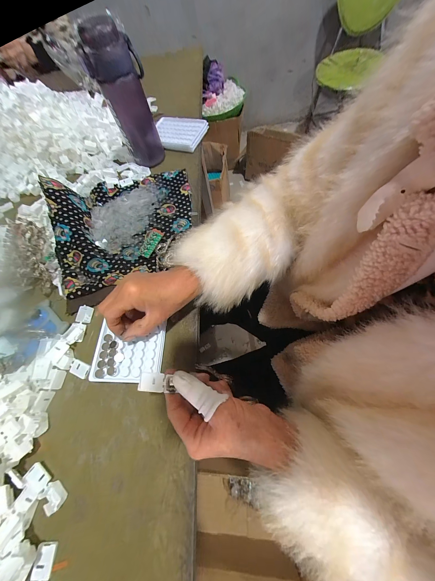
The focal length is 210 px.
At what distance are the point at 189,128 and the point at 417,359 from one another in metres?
0.592

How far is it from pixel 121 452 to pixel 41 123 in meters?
0.683

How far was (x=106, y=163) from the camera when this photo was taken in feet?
1.629

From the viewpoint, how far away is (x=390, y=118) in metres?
0.148

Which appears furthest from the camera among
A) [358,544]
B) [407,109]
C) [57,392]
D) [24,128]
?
[24,128]

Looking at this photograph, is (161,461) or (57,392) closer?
(161,461)

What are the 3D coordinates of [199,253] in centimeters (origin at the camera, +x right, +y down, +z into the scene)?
(-2.3, -4.8, 26.6)

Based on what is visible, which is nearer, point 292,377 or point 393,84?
point 393,84

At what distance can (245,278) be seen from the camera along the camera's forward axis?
28.8 centimetres

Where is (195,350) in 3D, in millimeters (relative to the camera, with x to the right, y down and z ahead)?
(-32, 86, 298)

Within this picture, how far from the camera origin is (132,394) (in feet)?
0.916

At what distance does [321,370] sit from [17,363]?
0.410 metres

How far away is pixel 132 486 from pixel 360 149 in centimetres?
40.9

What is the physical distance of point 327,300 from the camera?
248 mm

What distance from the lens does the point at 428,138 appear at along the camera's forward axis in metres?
0.111

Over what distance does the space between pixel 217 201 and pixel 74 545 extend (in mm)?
1136

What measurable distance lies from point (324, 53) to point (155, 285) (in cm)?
159.0

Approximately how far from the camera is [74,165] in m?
0.509

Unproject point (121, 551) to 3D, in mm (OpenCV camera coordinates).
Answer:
(-102, 275, 219)

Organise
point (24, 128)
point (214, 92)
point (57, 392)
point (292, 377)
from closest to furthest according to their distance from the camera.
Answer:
point (57, 392)
point (292, 377)
point (24, 128)
point (214, 92)

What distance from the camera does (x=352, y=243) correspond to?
0.657ft

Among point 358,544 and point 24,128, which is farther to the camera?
point 24,128

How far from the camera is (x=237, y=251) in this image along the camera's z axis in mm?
272
